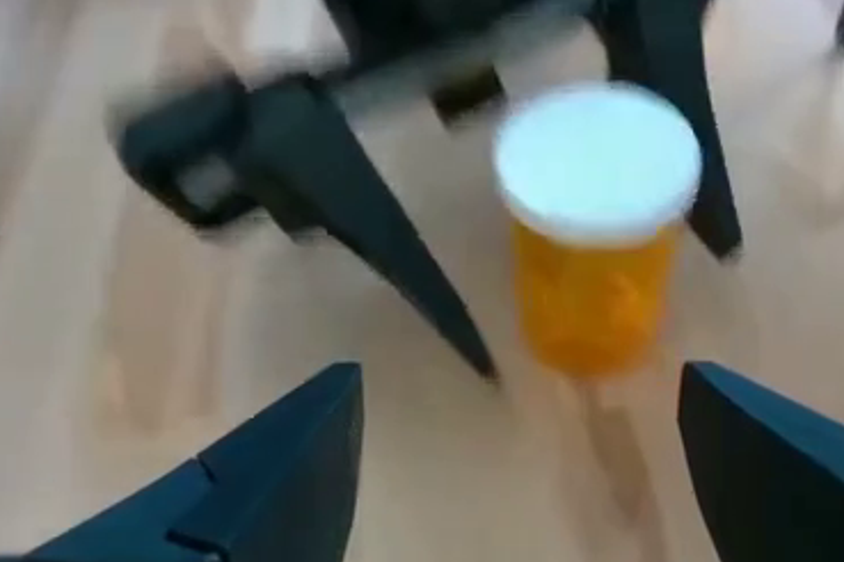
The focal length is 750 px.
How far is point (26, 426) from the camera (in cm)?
21.4
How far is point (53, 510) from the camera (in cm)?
19.6
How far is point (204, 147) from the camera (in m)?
0.173
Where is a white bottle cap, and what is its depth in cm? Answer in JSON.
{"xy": [598, 154], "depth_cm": 16.5}
